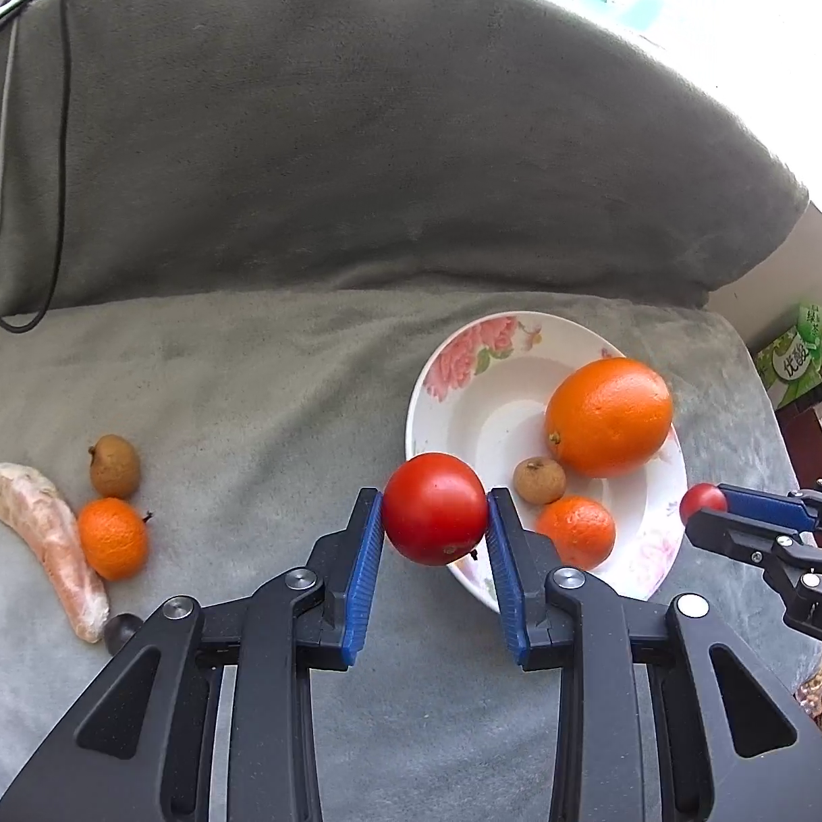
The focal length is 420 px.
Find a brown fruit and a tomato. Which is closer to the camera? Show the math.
Brown fruit: at (538, 479), depth ~ 19.9 cm
Tomato: at (433, 500), depth ~ 10.5 cm
Comparison: 10.5 < 19.9
Closer: tomato
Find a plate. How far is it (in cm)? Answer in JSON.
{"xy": [482, 393], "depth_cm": 22.6}
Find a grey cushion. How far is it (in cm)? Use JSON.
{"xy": [260, 405], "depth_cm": 19.7}
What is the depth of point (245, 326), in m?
0.212
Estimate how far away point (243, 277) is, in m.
0.239
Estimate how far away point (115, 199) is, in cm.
15.4
